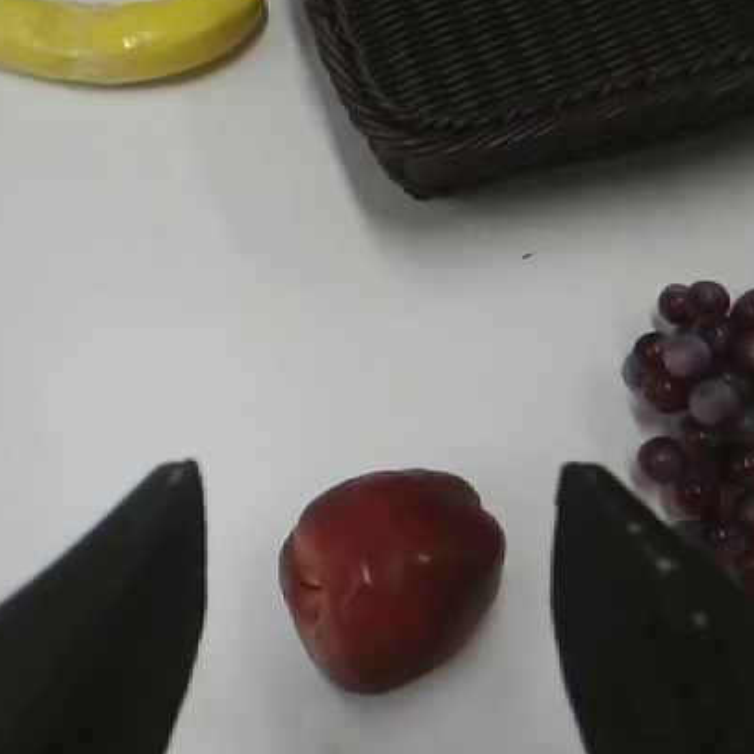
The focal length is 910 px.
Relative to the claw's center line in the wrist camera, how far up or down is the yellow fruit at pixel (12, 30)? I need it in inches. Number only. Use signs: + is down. -1.3
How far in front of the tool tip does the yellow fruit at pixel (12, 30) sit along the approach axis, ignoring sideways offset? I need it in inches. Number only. 13.8
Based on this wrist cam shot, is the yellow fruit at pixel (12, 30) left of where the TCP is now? Yes
